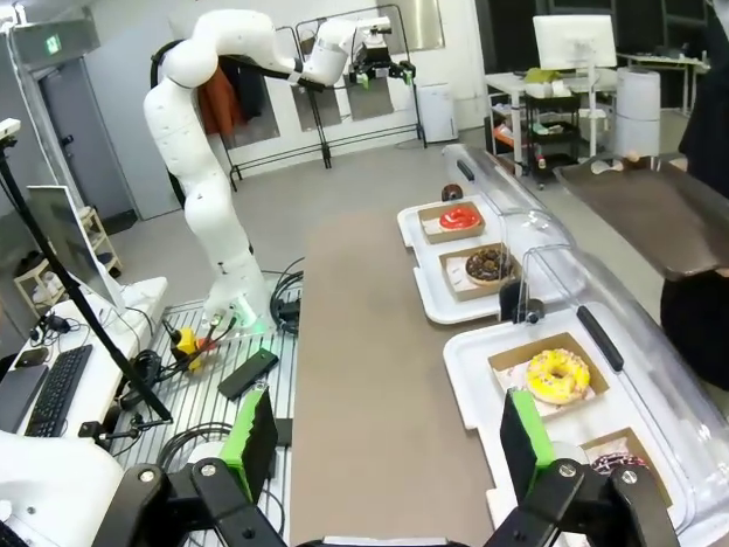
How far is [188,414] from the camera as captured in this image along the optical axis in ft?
2.847

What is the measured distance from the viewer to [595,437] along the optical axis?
480mm

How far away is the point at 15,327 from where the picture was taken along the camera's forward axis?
2.064 meters

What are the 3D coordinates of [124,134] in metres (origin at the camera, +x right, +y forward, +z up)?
(-2.395, 3.603, 1.390)

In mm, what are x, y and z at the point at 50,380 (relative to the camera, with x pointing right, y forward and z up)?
(-865, 912, -289)

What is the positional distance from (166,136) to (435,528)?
0.877 m

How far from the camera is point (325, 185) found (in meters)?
3.585

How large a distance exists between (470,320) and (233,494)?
682 mm

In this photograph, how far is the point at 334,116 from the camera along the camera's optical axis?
13.183 ft

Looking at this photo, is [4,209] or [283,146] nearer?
[4,209]

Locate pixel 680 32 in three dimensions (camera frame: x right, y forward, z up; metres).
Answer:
(4.261, 3.865, 3.299)

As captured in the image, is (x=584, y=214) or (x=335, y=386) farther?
(x=584, y=214)

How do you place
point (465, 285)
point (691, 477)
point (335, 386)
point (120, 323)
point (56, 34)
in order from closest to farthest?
point (691, 477) → point (335, 386) → point (465, 285) → point (120, 323) → point (56, 34)

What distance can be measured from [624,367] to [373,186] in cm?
310.2

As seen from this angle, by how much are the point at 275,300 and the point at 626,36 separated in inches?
211.95

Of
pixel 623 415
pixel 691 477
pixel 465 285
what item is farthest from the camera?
pixel 465 285

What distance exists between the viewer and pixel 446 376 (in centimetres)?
64.4

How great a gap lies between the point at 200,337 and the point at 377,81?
3.542 m

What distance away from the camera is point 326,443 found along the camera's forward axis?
1.922 feet

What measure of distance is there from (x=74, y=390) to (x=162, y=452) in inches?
14.58

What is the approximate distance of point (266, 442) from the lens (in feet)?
0.415

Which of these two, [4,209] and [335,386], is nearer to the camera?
[335,386]

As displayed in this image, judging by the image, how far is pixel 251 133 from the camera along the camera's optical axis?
13.068 feet
